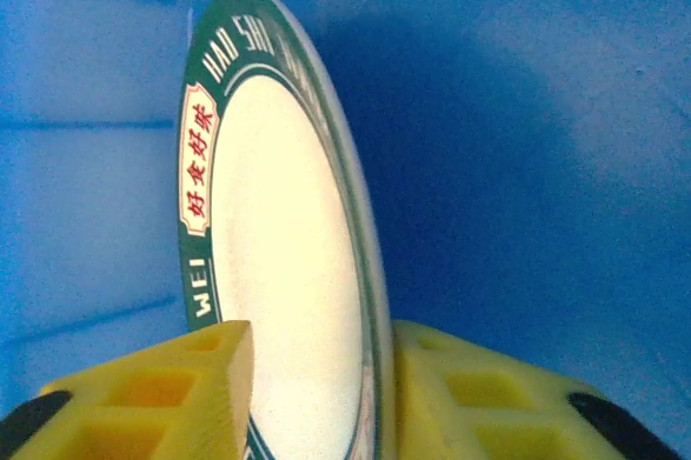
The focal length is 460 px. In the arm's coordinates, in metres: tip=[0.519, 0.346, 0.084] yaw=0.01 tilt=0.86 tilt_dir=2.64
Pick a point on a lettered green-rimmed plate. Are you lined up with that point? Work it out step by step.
Lettered green-rimmed plate: at (256, 247)
Where the gripper would land if lowered straight down: (459, 281)
Offset right in the image ≈ -0.067 m
Offset up in the image ≈ 0.002 m
Image right, in the arm's axes = (cos(yaw), sin(yaw)) = (cos(0.01), sin(0.01)) = (1.000, 0.010)
Image up, in the arm's axes = (-sin(yaw), cos(yaw)) = (-0.010, 1.000)
Move = offset right · image right + offset up · image up = -0.067 · (1.000, 0.010) + 0.002 · (-0.010, 1.000) = (-0.067, 0.001) m
Target = tip + move = (0.519, 0.346) + (-0.067, 0.001) = (0.452, 0.347) m
Distance to move = √((-0.067)² + 0.001²) = 0.067 m
Lined up (within 0.02 m)? 0.067 ≥ 0.02, so no
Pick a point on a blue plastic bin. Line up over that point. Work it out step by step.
Blue plastic bin: at (500, 37)
Where the gripper would land if lowered straight down: (459, 281)
Offset right in the image ≈ 0.011 m
Offset up in the image ≈ 0.067 m
Image right, in the arm's axes = (cos(yaw), sin(yaw)) = (cos(0.01), sin(0.01)) = (1.000, 0.010)
Image up, in the arm's axes = (-sin(yaw), cos(yaw)) = (-0.010, 1.000)
Move = offset right · image right + offset up · image up = 0.011 · (1.000, 0.010) + 0.067 · (-0.010, 1.000) = (0.010, 0.067) m
Target = tip + move = (0.519, 0.346) + (0.010, 0.067) = (0.529, 0.413) m
Distance to move = √(0.010² + 0.067²) = 0.068 m
Lined up before moving (within 0.02 m)? 0.068 ≥ 0.02, so no
